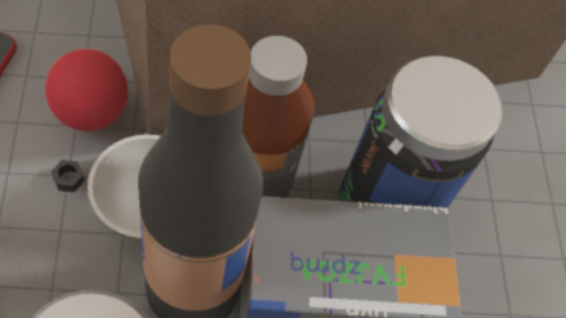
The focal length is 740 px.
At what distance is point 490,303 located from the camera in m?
0.494

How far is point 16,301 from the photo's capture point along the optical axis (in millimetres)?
448

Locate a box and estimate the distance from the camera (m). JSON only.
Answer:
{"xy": [348, 280], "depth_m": 0.406}

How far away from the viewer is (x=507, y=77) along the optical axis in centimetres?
58.4

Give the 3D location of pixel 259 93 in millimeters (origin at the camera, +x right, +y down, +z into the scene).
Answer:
(-13, -35, 407)

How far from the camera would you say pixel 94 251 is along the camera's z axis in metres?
0.473

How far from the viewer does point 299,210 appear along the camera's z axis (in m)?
0.424

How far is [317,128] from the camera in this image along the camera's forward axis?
1.796ft

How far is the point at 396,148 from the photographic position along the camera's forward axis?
0.419m

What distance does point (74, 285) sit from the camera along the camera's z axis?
0.459 m
